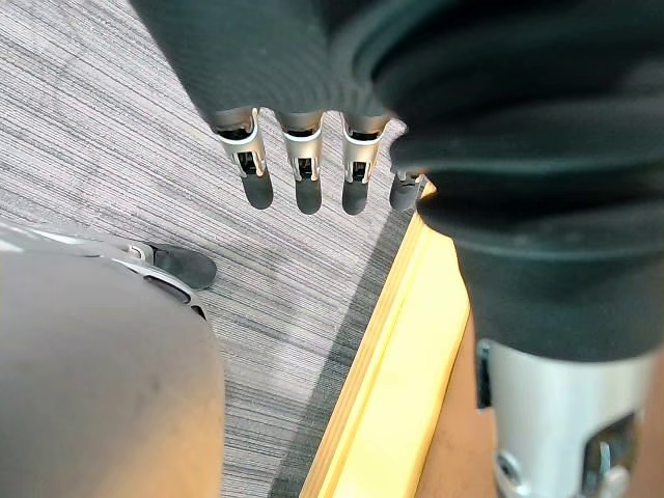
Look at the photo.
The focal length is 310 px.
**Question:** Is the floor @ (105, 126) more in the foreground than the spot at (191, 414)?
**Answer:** nope

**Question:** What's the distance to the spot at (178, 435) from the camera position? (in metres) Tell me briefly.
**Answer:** The spot at (178, 435) has a depth from the camera of 0.116 metres.

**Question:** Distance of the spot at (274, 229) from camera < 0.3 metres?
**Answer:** nope

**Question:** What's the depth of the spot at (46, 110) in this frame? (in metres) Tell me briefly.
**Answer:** The spot at (46, 110) is at a depth of 0.452 metres.

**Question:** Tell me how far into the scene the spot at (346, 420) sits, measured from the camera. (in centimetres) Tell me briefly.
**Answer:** The estimated depth of the spot at (346, 420) from the camera is 44.3 centimetres.

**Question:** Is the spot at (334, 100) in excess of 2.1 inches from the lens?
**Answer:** yep

